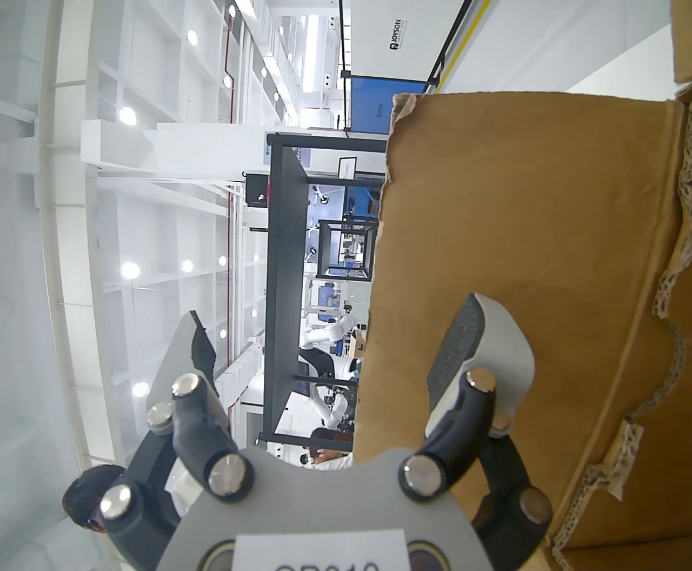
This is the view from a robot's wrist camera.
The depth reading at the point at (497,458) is 0.076m.
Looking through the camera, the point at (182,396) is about 0.077m away.
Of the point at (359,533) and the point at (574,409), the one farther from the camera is the point at (574,409).
